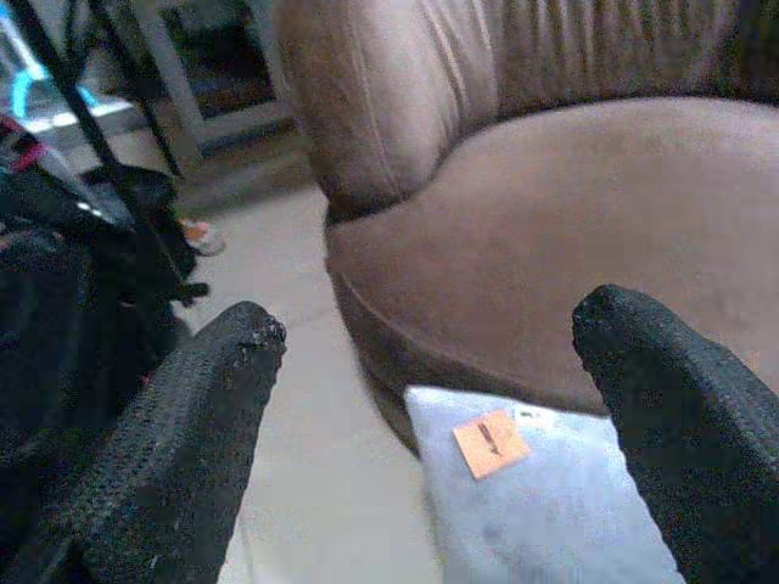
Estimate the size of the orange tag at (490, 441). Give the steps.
Physical size ≈ 5.0 cm
Edges: (463, 455), (517, 429)
Size in pixels = √((517 - 463)² + (455 - 429)²) = 60 px
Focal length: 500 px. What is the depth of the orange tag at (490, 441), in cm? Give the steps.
Depth = focal length × physical size / size in pixels = 500 × 5.0 / 60 = 41.7 cm
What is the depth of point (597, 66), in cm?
74.2
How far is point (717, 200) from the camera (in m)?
0.512
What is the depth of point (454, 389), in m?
0.496
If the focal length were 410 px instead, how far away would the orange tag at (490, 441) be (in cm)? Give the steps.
Depth = focal length × physical size / size in pixels = 410 × 5.0 / 60 = 34.2 cm
